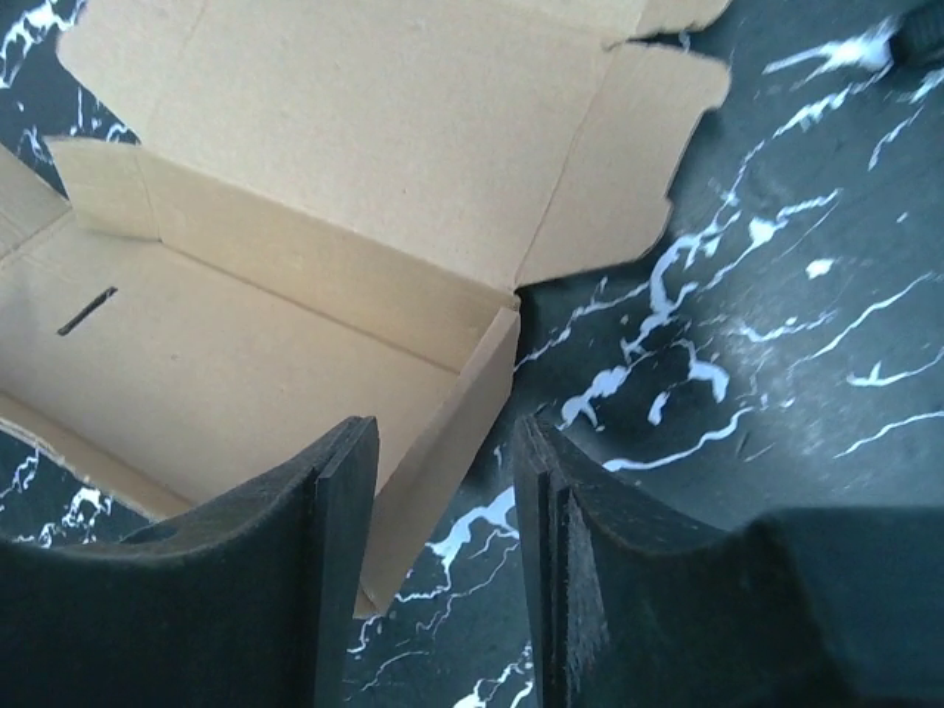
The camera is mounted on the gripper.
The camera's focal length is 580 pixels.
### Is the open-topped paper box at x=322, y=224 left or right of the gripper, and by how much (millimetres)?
46 mm to the left

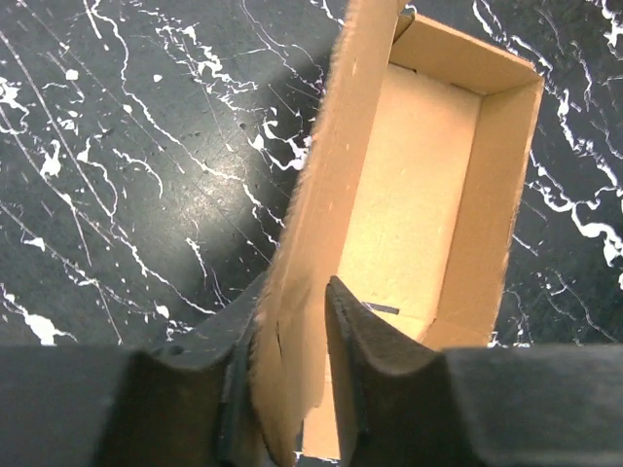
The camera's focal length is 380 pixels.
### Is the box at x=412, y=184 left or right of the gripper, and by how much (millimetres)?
79 mm to the right

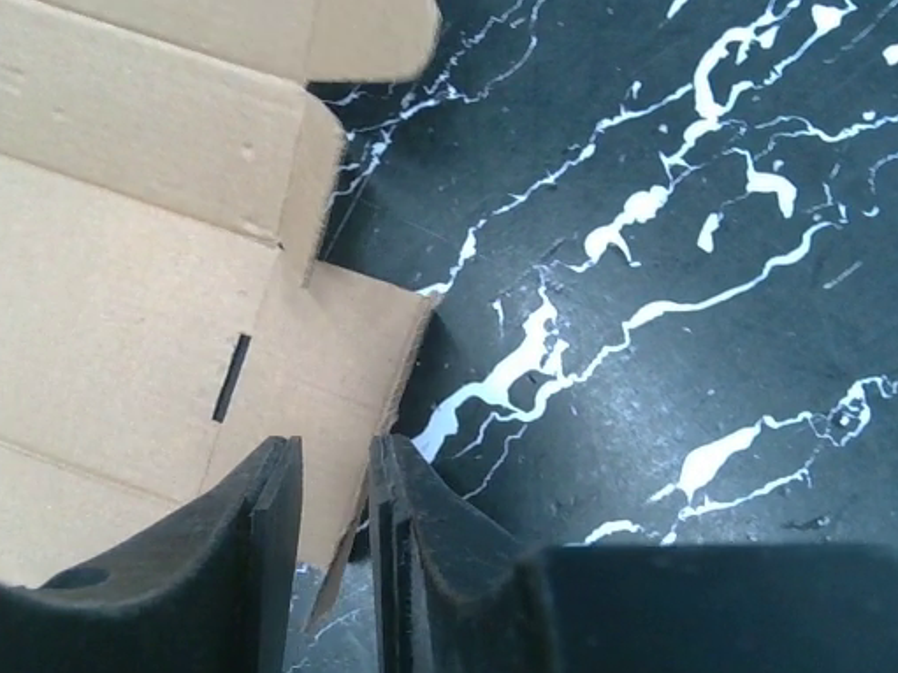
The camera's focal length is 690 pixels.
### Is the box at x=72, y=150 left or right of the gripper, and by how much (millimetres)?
86 mm to the left

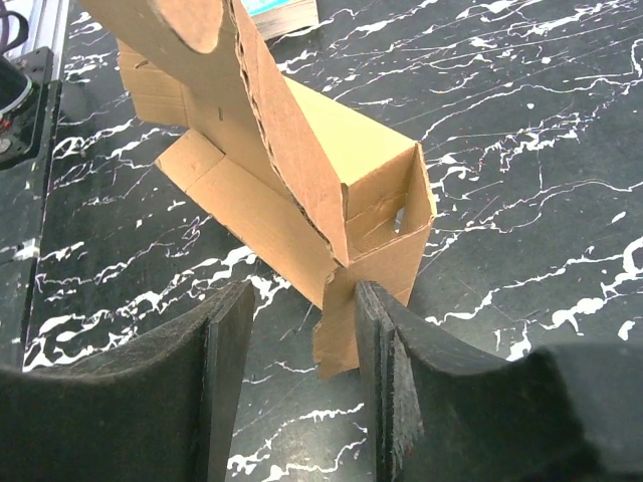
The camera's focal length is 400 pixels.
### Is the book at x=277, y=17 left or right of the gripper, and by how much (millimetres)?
30 mm to the left

